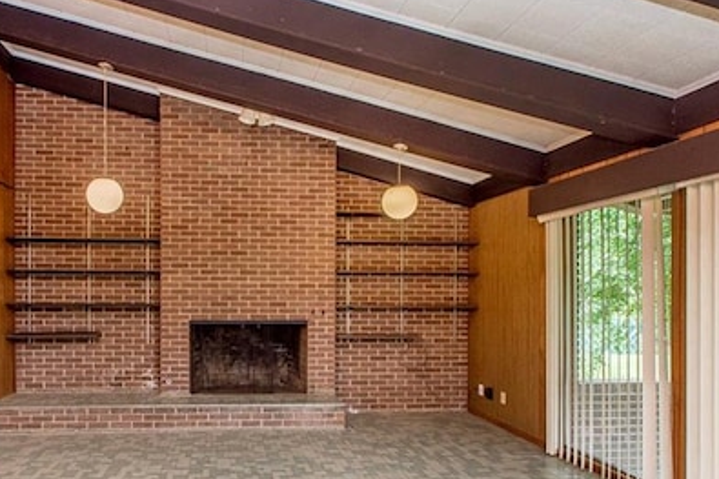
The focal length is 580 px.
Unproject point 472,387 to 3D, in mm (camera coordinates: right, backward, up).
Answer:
(1307, -6915, -1751)

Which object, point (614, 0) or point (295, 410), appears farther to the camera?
point (295, 410)

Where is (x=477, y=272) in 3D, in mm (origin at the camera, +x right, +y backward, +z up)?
(1339, -6918, -400)

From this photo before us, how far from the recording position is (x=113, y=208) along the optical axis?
17.4ft

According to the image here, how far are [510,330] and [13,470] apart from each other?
4.73 meters

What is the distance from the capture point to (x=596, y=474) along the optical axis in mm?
4665

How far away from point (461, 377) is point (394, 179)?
2495 millimetres

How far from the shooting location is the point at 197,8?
11.7 feet

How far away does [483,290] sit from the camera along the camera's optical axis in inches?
266

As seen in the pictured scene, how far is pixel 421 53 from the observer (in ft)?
12.3

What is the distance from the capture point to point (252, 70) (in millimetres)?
5076

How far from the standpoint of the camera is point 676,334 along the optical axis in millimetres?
3973

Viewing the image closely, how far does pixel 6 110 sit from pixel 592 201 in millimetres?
5698

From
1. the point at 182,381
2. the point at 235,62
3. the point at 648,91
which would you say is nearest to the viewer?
the point at 648,91

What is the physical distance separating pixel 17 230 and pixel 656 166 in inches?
234

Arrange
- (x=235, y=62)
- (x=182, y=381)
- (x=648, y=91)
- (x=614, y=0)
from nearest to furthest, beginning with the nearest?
1. (x=614, y=0)
2. (x=648, y=91)
3. (x=235, y=62)
4. (x=182, y=381)

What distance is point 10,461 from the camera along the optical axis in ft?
14.2

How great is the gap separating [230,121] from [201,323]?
7.37ft

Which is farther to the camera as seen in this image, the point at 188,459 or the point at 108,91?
the point at 108,91

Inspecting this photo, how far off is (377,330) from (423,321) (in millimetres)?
561

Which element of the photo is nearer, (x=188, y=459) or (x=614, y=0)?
(x=614, y=0)

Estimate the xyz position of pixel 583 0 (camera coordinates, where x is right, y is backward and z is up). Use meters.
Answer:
(1.10, -3.20, 1.18)

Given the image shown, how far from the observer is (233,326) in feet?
21.3
